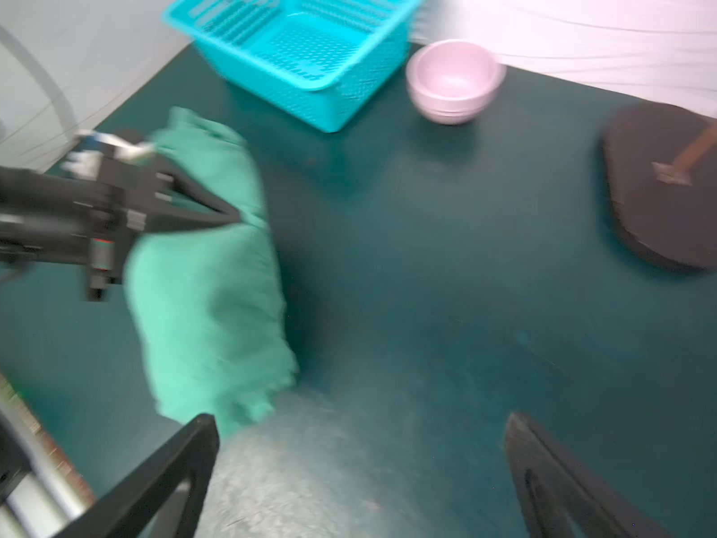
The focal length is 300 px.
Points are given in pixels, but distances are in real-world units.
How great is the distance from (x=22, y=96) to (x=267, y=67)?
432mm

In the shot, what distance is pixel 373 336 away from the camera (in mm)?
330

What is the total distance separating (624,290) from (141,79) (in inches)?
33.01

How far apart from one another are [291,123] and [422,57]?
0.214 meters

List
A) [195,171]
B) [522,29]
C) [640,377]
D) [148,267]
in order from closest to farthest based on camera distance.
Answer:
1. [148,267]
2. [195,171]
3. [640,377]
4. [522,29]

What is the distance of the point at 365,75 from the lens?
425mm

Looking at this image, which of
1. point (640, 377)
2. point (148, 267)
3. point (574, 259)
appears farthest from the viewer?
point (574, 259)

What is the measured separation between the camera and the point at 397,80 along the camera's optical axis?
1.651 feet

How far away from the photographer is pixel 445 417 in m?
0.293

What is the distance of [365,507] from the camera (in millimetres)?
269

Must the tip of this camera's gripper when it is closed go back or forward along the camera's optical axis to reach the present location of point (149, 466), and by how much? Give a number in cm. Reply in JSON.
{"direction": "back", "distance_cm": 3.0}

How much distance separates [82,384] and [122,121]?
0.439 meters

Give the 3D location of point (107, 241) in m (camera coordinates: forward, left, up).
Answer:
(0.205, 0.177, 0.018)

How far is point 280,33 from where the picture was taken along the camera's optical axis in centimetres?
58.8

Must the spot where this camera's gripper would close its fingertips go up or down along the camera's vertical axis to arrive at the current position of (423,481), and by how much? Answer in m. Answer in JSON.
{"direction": "down", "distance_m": 0.127}

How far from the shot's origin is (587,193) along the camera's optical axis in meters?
0.383

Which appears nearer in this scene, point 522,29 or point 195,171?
point 195,171

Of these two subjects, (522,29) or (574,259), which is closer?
(574,259)

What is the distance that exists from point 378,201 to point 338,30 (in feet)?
1.239

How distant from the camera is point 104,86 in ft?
1.765

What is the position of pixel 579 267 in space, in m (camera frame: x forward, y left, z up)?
(0.345, -0.244, 0.002)

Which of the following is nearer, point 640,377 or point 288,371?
point 288,371

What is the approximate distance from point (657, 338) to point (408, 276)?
0.808 feet

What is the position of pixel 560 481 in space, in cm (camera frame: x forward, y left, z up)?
(8.0, -5.1, -5.1)

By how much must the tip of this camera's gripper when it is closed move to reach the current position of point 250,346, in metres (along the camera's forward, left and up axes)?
(0.128, 0.078, -0.004)

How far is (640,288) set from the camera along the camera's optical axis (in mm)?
330

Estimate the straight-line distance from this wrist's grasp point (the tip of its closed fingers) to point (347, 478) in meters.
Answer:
0.224
